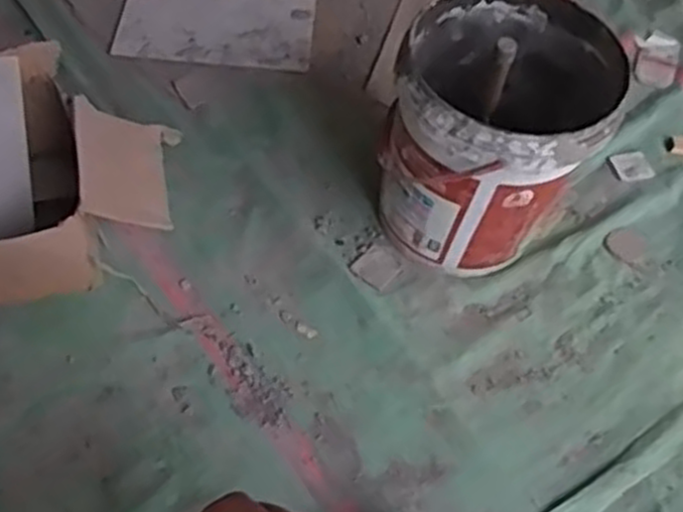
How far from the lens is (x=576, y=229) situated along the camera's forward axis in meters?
1.393

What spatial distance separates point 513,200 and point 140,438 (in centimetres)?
63.4

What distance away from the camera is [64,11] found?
1.536m

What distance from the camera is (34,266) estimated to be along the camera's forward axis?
1.070 metres

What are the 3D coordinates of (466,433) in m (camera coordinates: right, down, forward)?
(0.179, 0.260, 1.169)

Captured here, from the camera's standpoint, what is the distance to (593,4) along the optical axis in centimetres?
172.9

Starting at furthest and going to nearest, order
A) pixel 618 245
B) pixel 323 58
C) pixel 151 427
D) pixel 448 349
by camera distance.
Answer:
pixel 323 58 > pixel 618 245 > pixel 448 349 > pixel 151 427

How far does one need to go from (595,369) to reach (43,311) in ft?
2.824

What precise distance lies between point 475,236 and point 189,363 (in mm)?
475

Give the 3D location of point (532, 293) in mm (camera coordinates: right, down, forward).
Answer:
(307, 60, 1311)

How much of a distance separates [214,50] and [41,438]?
0.836 m

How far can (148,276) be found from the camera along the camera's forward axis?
48.07 inches

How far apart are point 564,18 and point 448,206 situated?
0.328 m

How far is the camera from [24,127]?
4.047ft

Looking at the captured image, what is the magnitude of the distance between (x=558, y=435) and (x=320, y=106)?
28.54 inches

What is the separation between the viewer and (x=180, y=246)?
1.260 m

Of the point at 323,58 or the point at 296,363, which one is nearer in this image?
the point at 296,363

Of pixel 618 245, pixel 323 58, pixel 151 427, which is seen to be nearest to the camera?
pixel 151 427

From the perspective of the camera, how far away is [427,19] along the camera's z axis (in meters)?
1.158

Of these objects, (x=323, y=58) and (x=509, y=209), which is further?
(x=323, y=58)

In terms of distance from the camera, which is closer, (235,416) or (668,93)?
(235,416)

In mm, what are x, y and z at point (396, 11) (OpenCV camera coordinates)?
(114, -518, 1663)

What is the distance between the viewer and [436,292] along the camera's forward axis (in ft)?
4.227
